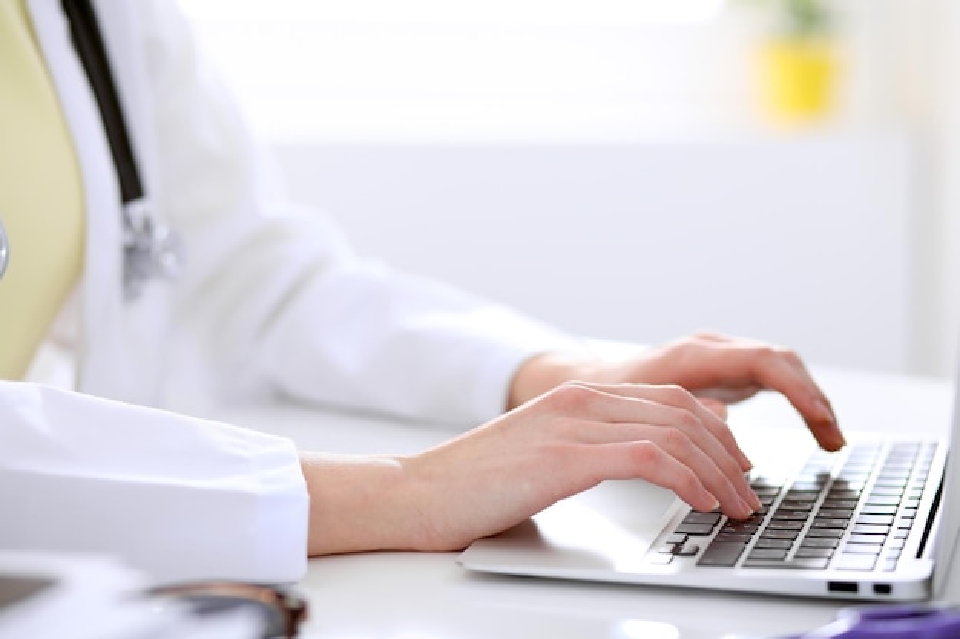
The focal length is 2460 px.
I'm curious how long the keyboard key at pixel (789,563) is.
A. 2.1 in B. 1.5 in
Answer: B
